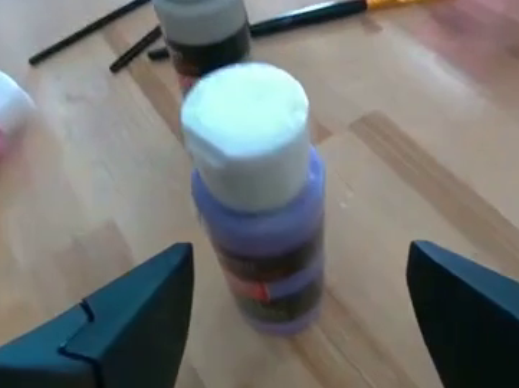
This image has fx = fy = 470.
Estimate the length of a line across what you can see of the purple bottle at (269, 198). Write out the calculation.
True span ≈ 3.1 cm
Edge pixels: (199, 209), (324, 190)
Span in pixels = √((324 − 199)² + (209 − 190)²) = 126 px
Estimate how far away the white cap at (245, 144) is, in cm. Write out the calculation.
True span ≈ 3.2 cm
Edge pixels: (243, 63), (248, 211)
Span in pixels = √((248 − 243)² + (211 − 63)²) = 148 px
Depth = focal length × true span / span in pixels = 470 × 3.2 / 148 = 10.2 cm
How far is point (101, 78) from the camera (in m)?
0.260
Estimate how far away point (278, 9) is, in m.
0.281
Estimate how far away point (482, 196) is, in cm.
19.2
